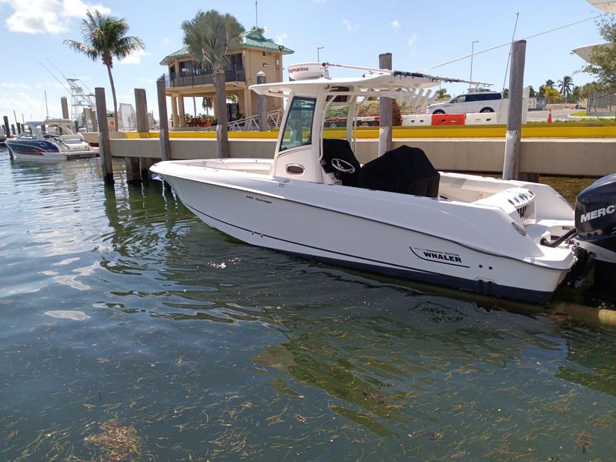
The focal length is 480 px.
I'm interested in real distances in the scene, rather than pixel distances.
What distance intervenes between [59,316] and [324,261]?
9.59ft

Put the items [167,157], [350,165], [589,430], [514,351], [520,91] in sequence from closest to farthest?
[589,430]
[514,351]
[350,165]
[520,91]
[167,157]

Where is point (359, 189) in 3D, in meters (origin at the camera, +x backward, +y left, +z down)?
(-5.30, -0.56, -0.46)

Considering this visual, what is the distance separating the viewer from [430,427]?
2.94 meters

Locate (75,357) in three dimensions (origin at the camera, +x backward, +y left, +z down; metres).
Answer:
(-3.91, 1.90, 1.03)

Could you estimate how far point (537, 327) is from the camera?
13.8ft

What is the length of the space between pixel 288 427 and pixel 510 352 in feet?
6.35

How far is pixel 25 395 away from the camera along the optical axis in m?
3.40

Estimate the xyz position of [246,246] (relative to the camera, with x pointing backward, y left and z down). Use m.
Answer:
(-6.77, 0.87, 0.21)

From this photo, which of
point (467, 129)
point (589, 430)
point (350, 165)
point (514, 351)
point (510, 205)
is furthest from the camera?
point (467, 129)

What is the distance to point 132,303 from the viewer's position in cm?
500

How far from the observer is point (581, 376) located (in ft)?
11.3

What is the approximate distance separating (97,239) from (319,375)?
18.0 ft

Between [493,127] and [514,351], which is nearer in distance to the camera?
[514,351]

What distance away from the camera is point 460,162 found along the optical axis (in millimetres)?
8195

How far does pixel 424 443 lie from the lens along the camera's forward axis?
9.20 feet

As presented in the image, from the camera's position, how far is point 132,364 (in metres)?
3.76

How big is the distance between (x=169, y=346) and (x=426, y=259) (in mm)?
2644

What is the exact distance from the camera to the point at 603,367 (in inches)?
140

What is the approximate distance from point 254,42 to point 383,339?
33526 mm

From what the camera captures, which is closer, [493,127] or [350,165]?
[350,165]

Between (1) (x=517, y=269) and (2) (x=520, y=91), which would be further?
(2) (x=520, y=91)

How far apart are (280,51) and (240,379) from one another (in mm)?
34871
